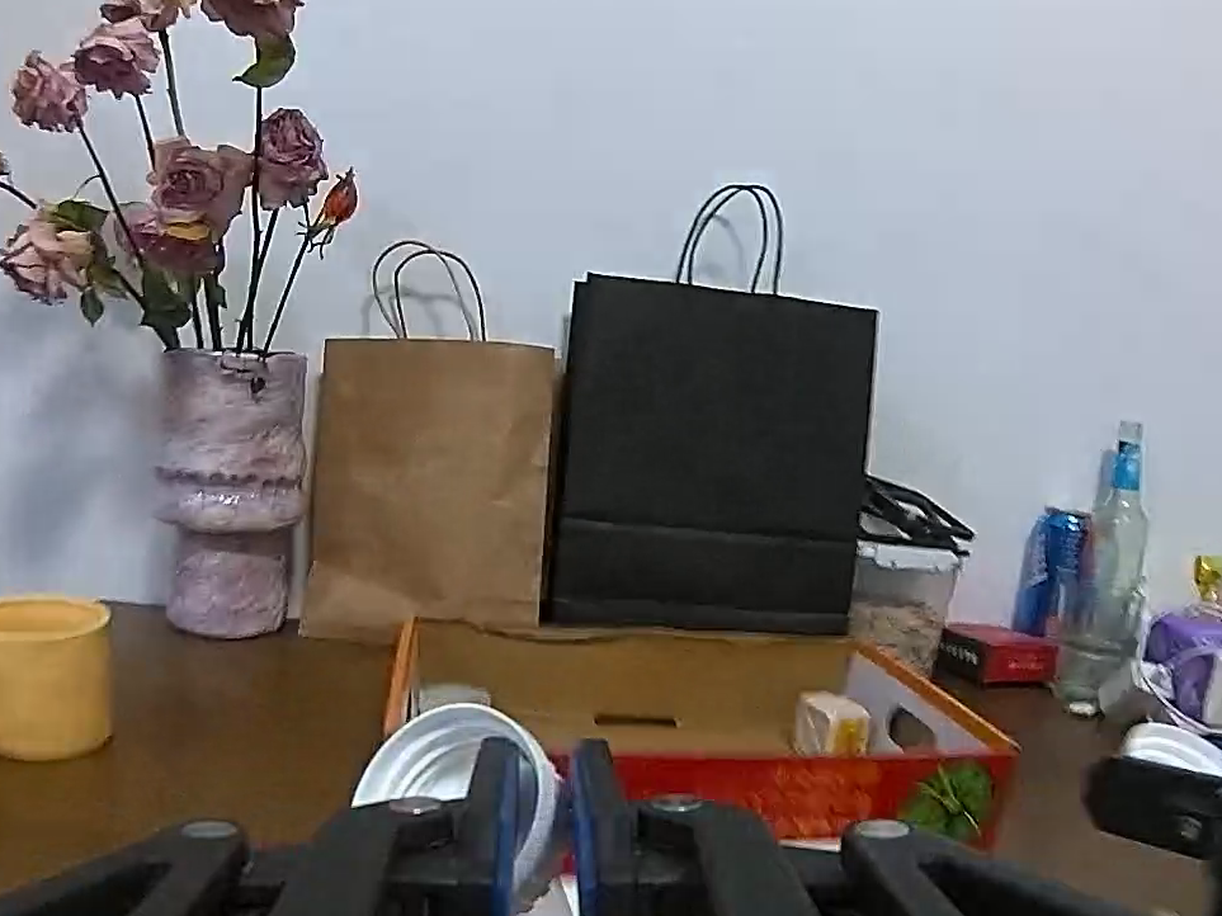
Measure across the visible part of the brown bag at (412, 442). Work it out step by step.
Physical span ≈ 20.6 cm
Edges: (316, 435), (548, 454)
Apparent span = √((548 − 316)² + (454 − 435)²) = 233 px
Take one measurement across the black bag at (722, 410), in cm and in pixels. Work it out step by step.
Physical span ≈ 25.6 cm
Edges: (563, 397), (868, 422)
Apparent span = √((868 − 563)² + (422 − 397)²) = 306 px
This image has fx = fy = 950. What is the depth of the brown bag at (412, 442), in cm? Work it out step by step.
Depth = focal length × physical span / apparent span = 950 × 20.6 / 233 = 84.0 cm
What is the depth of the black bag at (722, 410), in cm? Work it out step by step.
Depth = focal length × physical span / apparent span = 950 × 25.6 / 306 = 79.5 cm
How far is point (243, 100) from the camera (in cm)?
80.1
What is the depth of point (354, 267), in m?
0.831
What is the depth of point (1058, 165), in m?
0.838
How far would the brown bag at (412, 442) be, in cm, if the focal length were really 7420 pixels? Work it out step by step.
Depth = focal length × physical span / apparent span = 7420 × 20.6 / 233 = 656.0 cm
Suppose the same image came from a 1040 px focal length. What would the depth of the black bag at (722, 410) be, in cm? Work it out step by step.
Depth = focal length × physical span / apparent span = 1040 × 25.6 / 306 = 87.0 cm
